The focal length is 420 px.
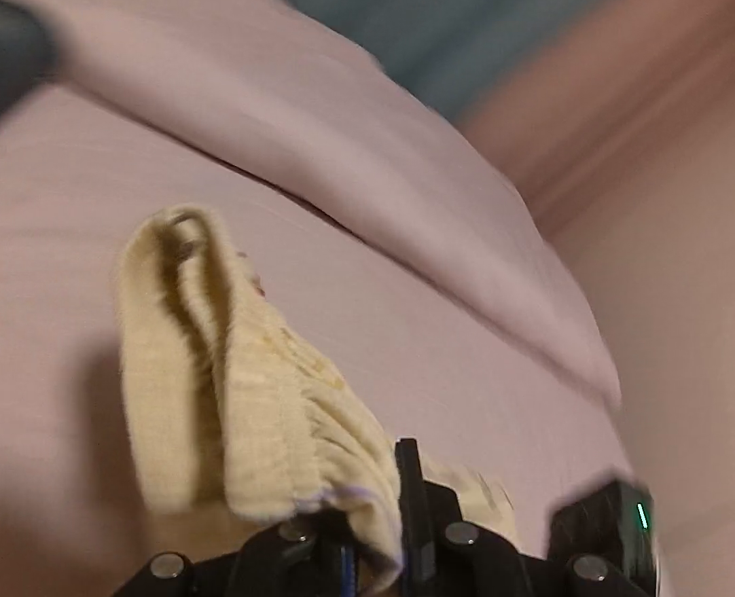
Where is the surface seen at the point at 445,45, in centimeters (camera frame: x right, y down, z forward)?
(22.6, -78.2, 110.8)

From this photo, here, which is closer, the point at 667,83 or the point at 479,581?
the point at 479,581

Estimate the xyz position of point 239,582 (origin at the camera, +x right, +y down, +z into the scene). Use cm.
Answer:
(-2.3, 4.9, 5.9)

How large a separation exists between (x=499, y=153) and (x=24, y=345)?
4.899 ft

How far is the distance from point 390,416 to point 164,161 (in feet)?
0.976

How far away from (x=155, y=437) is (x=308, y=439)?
0.053 meters

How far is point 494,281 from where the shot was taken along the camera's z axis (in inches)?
23.17

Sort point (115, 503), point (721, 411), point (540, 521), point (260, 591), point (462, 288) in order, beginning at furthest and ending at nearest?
point (721, 411) > point (462, 288) > point (540, 521) > point (115, 503) > point (260, 591)

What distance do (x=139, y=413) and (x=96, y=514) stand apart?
0.075 meters

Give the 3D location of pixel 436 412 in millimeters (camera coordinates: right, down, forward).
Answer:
(59, 96, 346)

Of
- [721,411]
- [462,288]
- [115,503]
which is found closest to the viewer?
[115,503]

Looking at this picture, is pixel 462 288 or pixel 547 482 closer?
pixel 547 482

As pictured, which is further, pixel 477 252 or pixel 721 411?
pixel 721 411

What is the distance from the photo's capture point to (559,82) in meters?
1.216

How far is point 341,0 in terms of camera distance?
99.2 centimetres

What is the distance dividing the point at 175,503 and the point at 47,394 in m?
0.104

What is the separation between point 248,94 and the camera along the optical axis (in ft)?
1.296

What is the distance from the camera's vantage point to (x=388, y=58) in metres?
1.123

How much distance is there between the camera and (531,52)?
1.143 meters

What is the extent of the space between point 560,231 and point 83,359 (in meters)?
1.773

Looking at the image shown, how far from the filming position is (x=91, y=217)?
0.240 m

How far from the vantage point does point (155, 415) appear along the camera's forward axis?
11.3 centimetres

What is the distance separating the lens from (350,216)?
1.573ft
